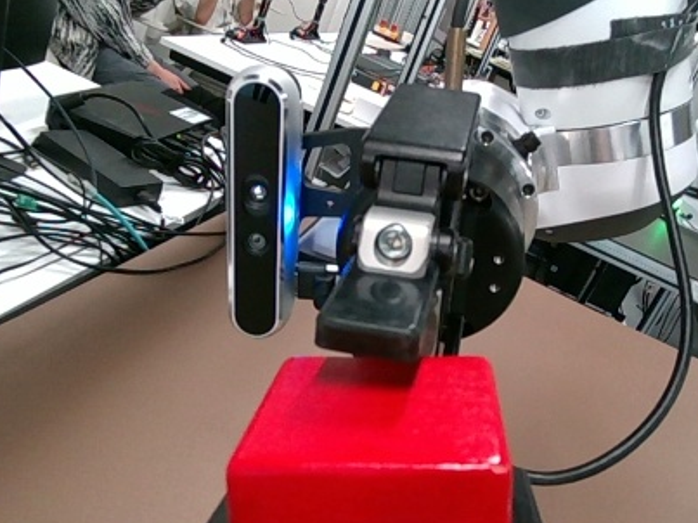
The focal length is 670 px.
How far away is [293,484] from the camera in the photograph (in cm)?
11.6

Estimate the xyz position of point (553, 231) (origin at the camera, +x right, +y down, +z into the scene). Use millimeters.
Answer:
(121, -18, 387)

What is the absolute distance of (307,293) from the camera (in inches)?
9.28

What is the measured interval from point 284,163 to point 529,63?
212 millimetres

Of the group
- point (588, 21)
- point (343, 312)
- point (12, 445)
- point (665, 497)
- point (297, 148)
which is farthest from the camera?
point (665, 497)

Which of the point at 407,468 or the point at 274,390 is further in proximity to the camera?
the point at 274,390

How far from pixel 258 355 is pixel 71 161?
0.459 meters

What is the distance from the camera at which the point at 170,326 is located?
2.624 feet

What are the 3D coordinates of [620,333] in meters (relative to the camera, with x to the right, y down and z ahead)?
(0.529, 0.140, 1.257)

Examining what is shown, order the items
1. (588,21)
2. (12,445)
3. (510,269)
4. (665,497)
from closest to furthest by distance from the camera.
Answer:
(510,269), (588,21), (12,445), (665,497)

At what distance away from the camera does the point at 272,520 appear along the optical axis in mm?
118

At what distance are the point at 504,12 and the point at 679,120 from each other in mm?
116

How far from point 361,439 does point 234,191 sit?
115 mm

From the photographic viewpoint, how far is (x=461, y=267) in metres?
0.188

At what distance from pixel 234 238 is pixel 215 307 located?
26.18 inches

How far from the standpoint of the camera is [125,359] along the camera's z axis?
72.5 centimetres

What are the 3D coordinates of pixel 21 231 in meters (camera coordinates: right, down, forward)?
(-0.395, -0.037, 0.861)

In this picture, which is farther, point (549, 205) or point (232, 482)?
point (549, 205)

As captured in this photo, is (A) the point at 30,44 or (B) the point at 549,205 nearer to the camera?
(B) the point at 549,205

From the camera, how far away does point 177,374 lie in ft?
2.389

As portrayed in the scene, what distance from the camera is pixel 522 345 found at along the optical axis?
1064mm

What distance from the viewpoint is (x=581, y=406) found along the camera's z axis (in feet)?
3.130

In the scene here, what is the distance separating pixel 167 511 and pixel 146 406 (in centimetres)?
13.0
